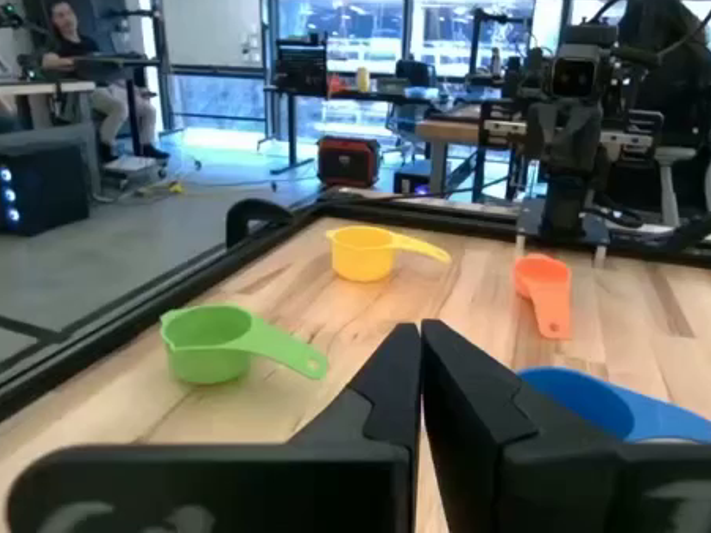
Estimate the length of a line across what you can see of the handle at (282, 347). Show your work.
True size ≈ 6.8 cm
Edge pixels: (245, 334), (327, 363)
Apparent size = √((327 − 245)² + (363 − 334)²) = 87 px
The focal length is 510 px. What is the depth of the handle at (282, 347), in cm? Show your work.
Distance from the camera = focal length × true size ÷ apparent size = 510 × 6.8 ÷ 87 = 39.9 cm
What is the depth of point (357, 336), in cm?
48.2
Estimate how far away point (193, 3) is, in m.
4.989
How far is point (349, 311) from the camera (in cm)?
53.0
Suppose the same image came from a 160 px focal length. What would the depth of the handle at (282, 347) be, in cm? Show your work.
Distance from the camera = focal length × true size ÷ apparent size = 160 × 6.8 ÷ 87 = 12.5 cm
